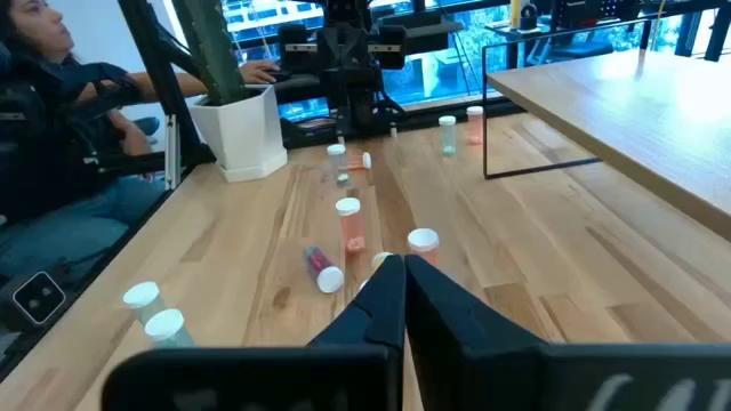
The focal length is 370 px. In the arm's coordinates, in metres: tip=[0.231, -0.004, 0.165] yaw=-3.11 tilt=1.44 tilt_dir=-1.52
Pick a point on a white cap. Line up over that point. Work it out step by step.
White cap: at (423, 238)
Going straight down, the gripper lands: below the image
Error right in the image ≈ 0.017 m
Error up in the image ≈ 0.191 m
Image right, in the arm's axes = (cos(yaw), sin(yaw)) = (cos(-3.11), sin(-3.11)) = (-1.000, -0.032)
Image up, in the arm's axes = (-sin(yaw), cos(yaw)) = (0.032, -1.000)
Move = error right × image right + error up × image up = 0.017 × (-1.000, -0.032) + 0.191 × (0.032, -1.000) = (-0.011, -0.192) m
New position = tip + move = (0.231, -0.004) + (-0.011, -0.192) = (0.220, -0.196) m
Length of the move = √((-0.011)² + (-0.192)²) = 0.192 m
Lined up before the move (within 0.02 m)? 0.192 ≥ 0.02, so no
